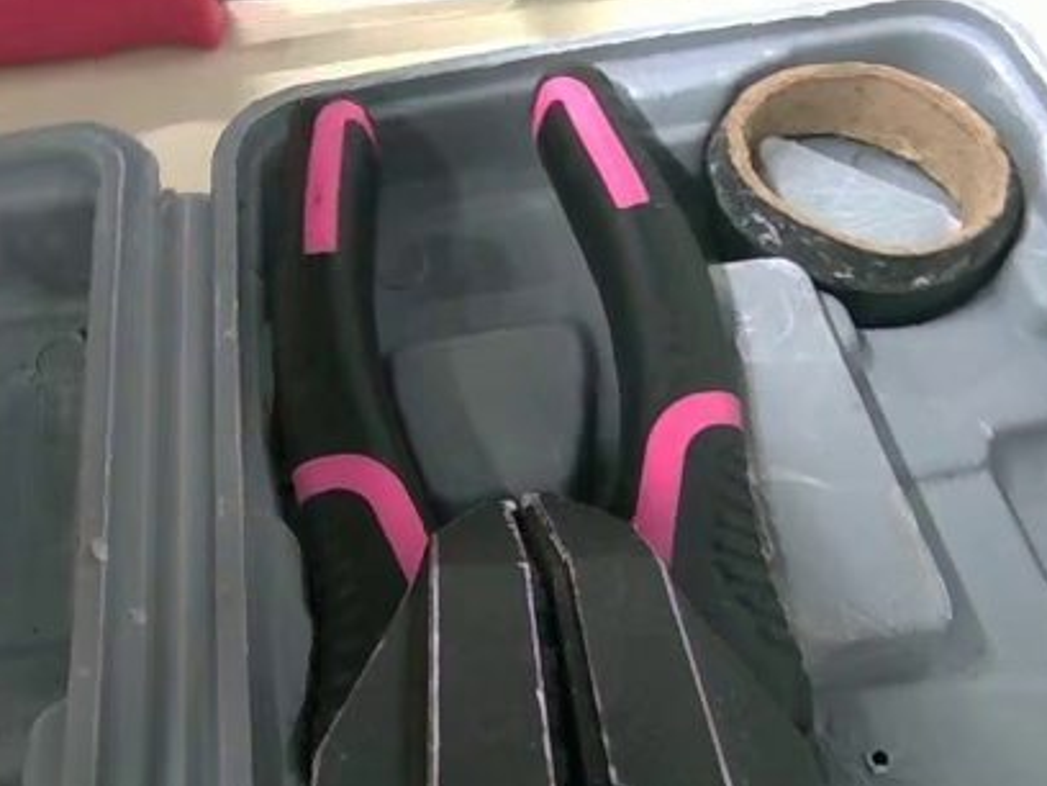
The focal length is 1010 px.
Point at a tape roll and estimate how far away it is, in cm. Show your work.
Pixel: (860, 283)
Edge pixels: (741, 95), (996, 268)
Apparent size = sqrt((996 - 741)^2 + (268 - 95)^2) = 308 px
Real size ≈ 4.2 cm
Distance from the camera = focal length * real size / apparent size = 1010 * 4.2 / 308 = 13.8 cm
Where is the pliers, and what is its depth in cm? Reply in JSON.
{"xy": [645, 309], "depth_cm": 11.9}
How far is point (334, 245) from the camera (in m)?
0.128
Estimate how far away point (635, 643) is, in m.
0.067
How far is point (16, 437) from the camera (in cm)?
13.0
